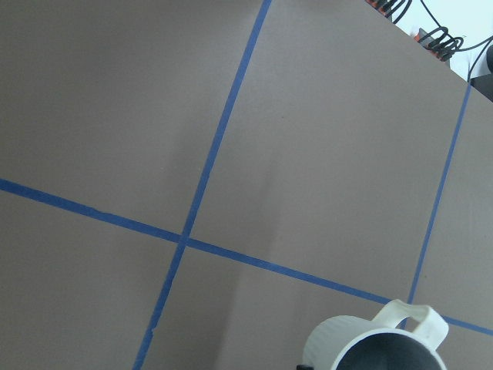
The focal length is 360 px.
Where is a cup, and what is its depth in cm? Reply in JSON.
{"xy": [344, 342], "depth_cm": 24.9}
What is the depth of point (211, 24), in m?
0.417
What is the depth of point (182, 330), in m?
0.410
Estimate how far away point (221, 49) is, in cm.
42.3
